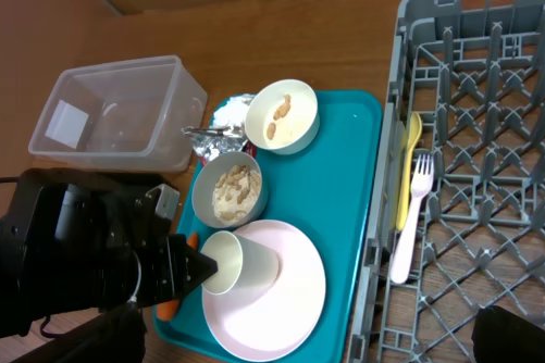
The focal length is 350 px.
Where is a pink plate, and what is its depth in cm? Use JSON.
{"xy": [261, 329], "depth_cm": 47.4}
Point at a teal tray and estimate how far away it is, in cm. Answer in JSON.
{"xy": [319, 178], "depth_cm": 51.9}
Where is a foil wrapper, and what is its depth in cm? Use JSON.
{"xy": [210, 146], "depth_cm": 57.2}
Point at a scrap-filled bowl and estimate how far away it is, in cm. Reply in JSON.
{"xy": [283, 121], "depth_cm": 56.7}
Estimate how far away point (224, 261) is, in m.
0.44
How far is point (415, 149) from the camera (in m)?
0.45
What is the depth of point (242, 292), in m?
0.50
